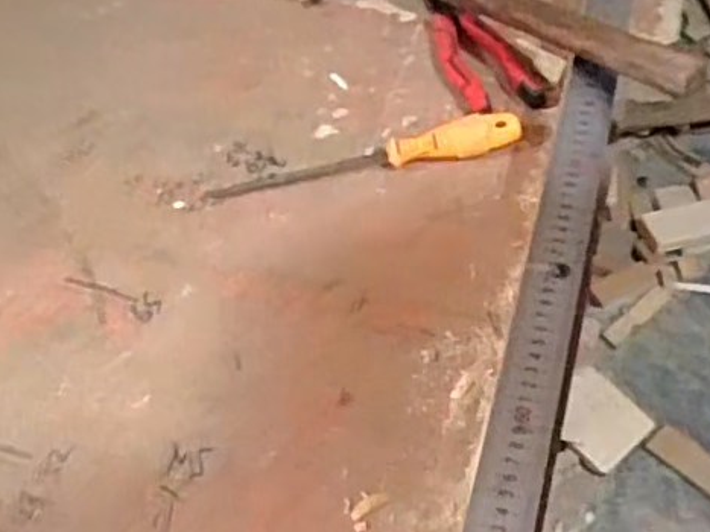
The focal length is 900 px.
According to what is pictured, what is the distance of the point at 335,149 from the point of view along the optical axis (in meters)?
0.734

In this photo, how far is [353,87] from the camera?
778mm

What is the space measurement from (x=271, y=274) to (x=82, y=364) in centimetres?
14.3

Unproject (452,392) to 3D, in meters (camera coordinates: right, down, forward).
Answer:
(0.064, 0.083, 0.588)

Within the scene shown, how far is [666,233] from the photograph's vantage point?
5.386 ft

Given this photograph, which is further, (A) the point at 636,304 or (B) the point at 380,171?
(A) the point at 636,304

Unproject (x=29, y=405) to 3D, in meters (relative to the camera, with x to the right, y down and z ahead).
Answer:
(-0.219, 0.094, 0.626)

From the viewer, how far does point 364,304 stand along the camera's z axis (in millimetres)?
639

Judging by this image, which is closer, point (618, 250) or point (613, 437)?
point (613, 437)

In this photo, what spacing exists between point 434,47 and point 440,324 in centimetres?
28.5

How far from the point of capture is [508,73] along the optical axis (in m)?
0.773

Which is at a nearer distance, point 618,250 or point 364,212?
point 364,212

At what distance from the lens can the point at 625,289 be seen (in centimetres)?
158.6

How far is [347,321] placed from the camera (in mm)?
635

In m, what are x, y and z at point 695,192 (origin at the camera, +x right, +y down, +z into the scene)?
(0.660, -0.143, 1.709)

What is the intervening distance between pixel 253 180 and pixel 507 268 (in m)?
0.214

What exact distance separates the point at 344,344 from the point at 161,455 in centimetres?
14.0

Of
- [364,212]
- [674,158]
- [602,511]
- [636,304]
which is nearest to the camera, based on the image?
[364,212]

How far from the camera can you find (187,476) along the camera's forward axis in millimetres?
581

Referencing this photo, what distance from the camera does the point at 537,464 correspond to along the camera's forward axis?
504 mm

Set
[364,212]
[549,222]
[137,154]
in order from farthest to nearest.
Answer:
[137,154] → [364,212] → [549,222]

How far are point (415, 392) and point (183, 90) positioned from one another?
371mm

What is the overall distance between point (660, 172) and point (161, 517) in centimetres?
140.9
